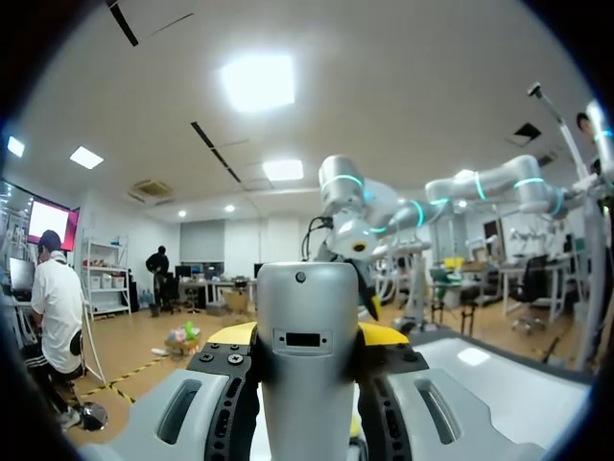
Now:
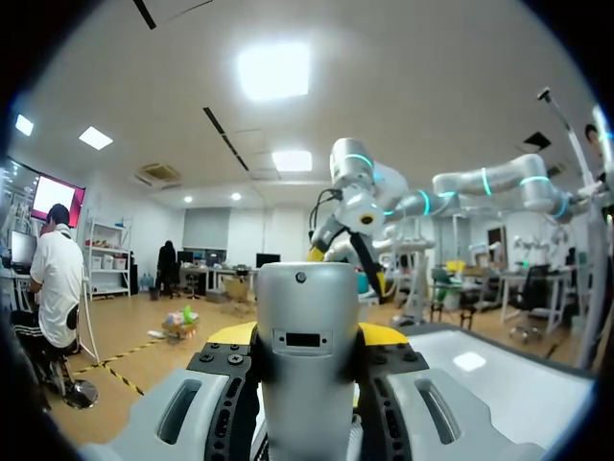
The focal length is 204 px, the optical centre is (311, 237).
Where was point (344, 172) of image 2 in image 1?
[334, 196]
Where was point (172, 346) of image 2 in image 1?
[176, 363]
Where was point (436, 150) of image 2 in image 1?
[426, 149]
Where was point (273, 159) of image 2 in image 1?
[264, 170]
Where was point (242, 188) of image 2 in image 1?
[235, 200]
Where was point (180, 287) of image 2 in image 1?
[180, 302]
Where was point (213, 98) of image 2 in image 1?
[200, 112]
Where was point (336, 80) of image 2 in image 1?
[322, 86]
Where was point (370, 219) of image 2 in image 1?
[363, 246]
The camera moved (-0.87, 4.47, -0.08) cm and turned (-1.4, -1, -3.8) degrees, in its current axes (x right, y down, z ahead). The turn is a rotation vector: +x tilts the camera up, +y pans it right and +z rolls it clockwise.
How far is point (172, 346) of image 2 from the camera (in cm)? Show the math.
In image 1: (176, 363)
Lens distortion: too large to triangulate
Estimated depth ≈ 157.3 cm
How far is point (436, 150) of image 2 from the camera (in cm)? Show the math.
In image 1: (426, 149)
Lens distortion: too large to triangulate
Estimated depth ≈ 243.5 cm
